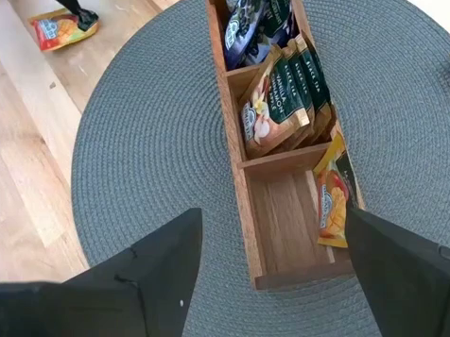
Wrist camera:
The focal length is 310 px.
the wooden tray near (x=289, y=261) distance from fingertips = 12.9 cm
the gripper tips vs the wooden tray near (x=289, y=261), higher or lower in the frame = Higher
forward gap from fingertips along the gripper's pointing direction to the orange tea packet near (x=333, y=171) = 8.8 cm
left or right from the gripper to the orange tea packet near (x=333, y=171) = Right
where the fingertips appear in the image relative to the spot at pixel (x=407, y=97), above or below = Below
